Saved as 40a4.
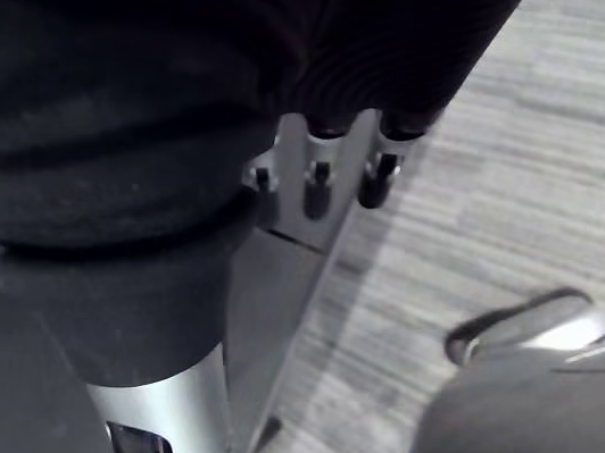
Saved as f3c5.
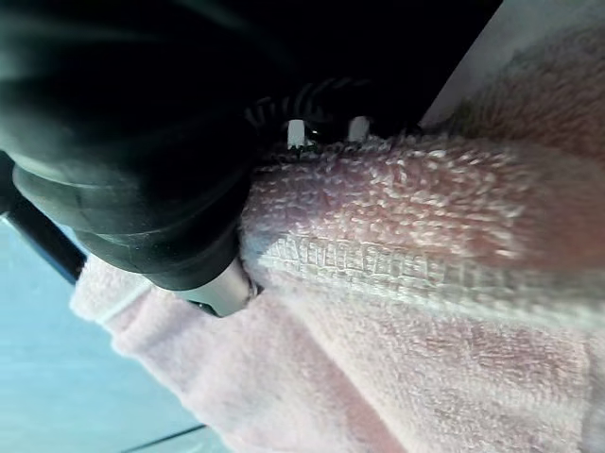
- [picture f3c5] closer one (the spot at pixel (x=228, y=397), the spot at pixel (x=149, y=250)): spot at pixel (x=149, y=250)
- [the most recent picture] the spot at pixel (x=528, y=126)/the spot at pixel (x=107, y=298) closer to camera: spot at pixel (x=528, y=126)
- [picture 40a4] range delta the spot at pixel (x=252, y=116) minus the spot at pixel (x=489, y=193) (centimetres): -57.5
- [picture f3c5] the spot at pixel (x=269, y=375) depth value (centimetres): 12.6
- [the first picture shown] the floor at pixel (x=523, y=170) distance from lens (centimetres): 62.4
